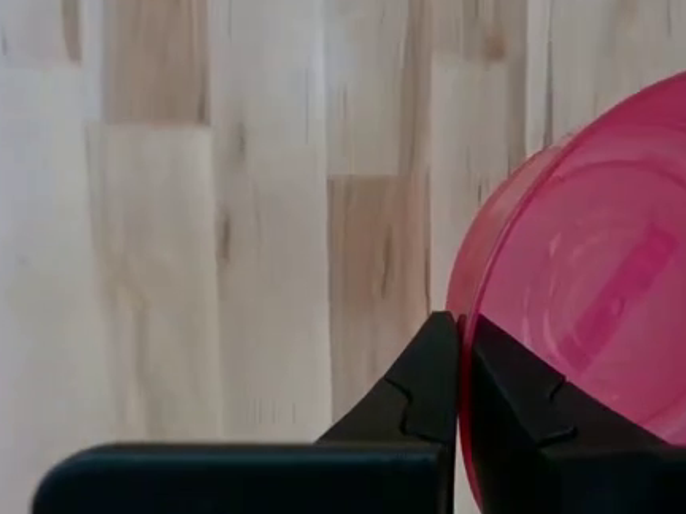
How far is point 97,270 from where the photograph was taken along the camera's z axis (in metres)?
0.21

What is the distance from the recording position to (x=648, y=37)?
0.729 feet

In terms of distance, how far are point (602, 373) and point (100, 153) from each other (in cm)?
19.1

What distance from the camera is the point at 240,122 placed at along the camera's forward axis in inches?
8.28

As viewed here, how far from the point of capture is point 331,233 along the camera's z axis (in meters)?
0.22

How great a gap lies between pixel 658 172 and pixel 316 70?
138 millimetres

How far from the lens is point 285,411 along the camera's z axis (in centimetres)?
22.2

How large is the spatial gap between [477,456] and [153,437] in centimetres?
17.0

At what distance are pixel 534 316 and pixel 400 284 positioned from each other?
3.86 inches

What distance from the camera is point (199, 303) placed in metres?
0.21

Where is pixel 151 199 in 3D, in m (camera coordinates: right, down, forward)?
(-0.073, -0.022, 0.210)

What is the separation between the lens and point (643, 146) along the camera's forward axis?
0.12m

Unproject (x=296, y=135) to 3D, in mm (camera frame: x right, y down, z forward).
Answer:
(-18, -49, 213)

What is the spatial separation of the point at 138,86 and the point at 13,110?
0.144ft

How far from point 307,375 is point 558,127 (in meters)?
0.16

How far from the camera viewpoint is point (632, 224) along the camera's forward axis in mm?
124

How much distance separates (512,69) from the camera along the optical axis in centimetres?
21.8

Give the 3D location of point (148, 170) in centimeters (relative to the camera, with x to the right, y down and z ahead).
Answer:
(-7.4, -3.3, 20.9)
